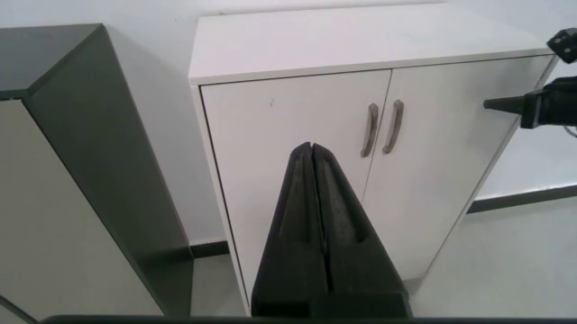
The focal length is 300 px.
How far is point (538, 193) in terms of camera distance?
115.0 cm

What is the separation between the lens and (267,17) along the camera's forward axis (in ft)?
1.755

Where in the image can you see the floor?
[505,261]

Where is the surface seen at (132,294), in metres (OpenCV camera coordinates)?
(-0.321, 0.271, 0.622)

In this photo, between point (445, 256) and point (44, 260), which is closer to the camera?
point (44, 260)

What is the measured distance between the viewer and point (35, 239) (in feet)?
1.530

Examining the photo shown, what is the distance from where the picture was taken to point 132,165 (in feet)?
1.946

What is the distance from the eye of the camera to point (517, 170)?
1.048 metres

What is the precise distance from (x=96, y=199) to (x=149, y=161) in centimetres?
24.7

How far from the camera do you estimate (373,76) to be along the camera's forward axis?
0.377 metres

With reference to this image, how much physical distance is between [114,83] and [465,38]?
0.592m

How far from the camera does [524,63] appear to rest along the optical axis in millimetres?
408

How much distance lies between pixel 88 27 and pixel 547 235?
58.57 inches

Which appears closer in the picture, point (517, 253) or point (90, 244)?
point (90, 244)

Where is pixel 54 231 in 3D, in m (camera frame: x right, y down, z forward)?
(-0.359, 0.103, 0.461)

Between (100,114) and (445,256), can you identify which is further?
(445,256)

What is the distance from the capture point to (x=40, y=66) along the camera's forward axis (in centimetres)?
37.5

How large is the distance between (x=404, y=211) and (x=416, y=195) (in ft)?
0.158
